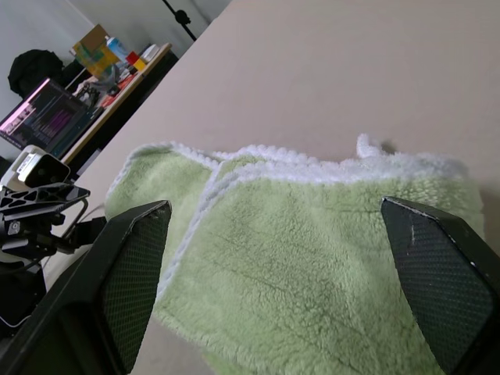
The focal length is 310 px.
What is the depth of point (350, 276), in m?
0.110
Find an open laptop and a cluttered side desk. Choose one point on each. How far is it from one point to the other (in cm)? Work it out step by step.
Open laptop: at (46, 115), depth ~ 112.8 cm
Cluttered side desk: at (118, 79), depth ~ 128.0 cm
Offset across the image ~ 27.3 cm
Depth offset = 128.0 - 112.8 = 15.2 cm
Total distance = sqrt(offset across the image**2 + depth offset**2) = sqrt(27.3**2 + 15.2**2) = 31.2 cm
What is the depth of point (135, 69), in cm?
118.6
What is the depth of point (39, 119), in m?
1.119
